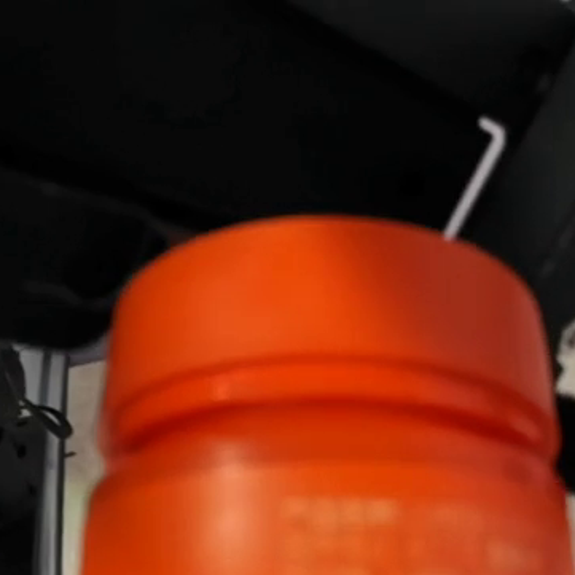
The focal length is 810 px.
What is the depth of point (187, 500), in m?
0.06
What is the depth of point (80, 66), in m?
0.08
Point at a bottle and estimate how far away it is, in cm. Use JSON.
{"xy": [328, 572], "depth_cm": 5.8}
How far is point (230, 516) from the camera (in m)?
0.06
